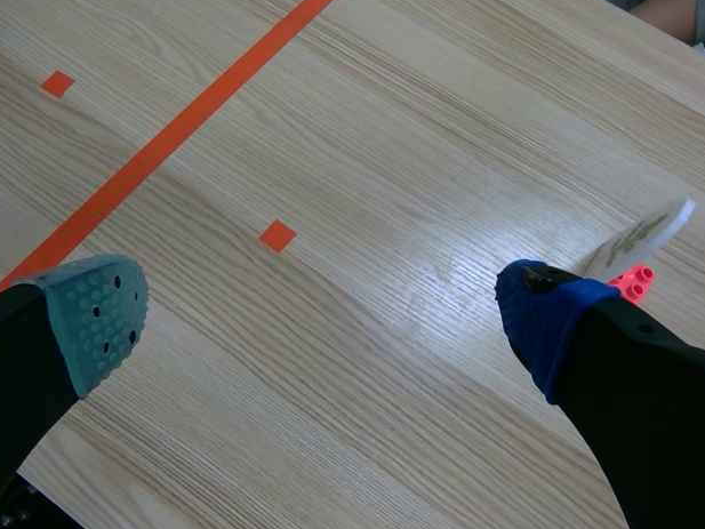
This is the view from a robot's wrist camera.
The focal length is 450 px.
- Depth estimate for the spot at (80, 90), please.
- roughly 0.36m
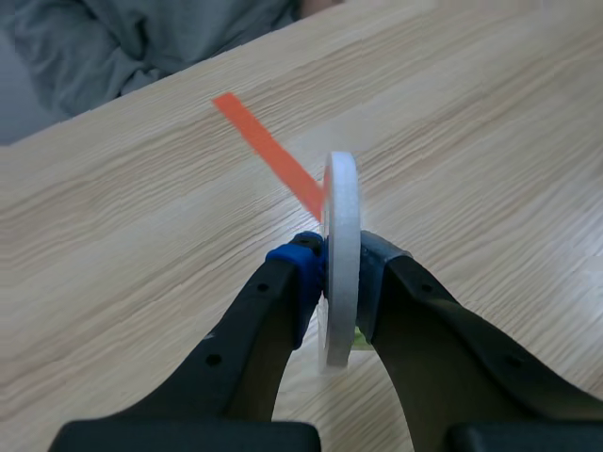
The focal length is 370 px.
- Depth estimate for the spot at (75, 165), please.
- roughly 0.31m
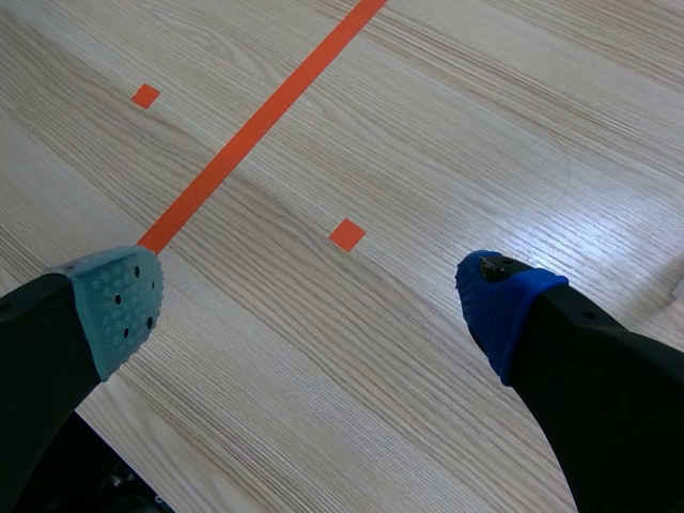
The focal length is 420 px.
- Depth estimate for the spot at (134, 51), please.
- roughly 0.38m
